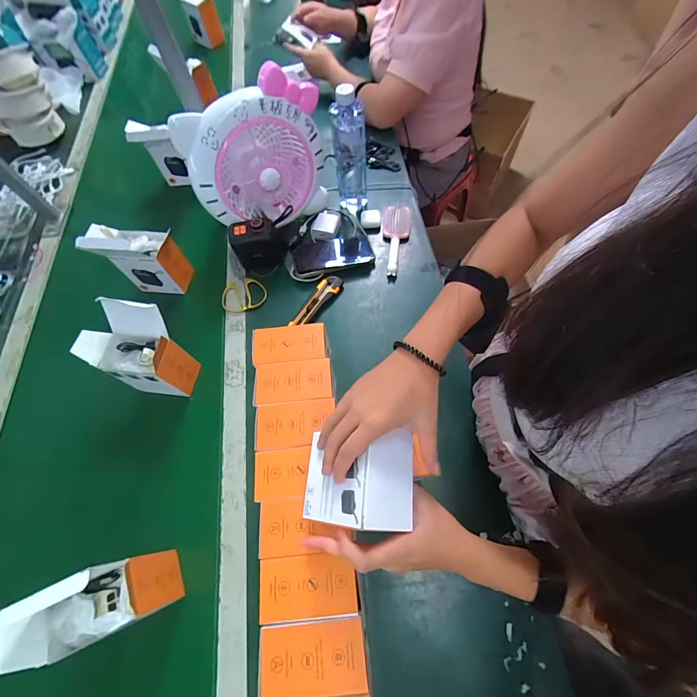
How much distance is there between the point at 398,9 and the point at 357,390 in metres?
0.988

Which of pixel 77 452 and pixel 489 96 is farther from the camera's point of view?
pixel 489 96

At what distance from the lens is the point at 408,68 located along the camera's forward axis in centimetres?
79.2

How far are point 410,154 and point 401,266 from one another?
0.564 metres

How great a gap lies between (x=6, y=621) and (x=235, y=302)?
503mm

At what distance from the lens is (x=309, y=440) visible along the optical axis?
1.473 feet

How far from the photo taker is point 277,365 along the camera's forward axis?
503mm

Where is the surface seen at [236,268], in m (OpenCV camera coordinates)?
(-0.235, -0.168, 0.703)

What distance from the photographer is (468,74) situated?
89.5 centimetres

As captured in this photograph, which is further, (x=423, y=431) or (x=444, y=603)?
(x=444, y=603)

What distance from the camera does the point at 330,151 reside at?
0.885 metres

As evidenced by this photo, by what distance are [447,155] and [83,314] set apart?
108.4 cm

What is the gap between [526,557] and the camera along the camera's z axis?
1.039 feet

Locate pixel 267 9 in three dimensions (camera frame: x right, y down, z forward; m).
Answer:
(-0.306, -1.290, 1.268)

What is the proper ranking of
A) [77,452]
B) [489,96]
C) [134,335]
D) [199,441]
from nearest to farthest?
[134,335], [77,452], [199,441], [489,96]

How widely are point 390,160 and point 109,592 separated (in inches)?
37.33

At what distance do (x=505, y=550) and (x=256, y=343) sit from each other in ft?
1.342

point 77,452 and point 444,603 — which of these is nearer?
point 444,603

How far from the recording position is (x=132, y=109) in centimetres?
108.6

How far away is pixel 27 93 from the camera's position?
80.0cm

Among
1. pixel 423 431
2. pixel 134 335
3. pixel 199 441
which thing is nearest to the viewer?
pixel 423 431

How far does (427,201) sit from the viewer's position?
1.123 metres

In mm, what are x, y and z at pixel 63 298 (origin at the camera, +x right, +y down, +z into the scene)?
(-596, -104, 697)
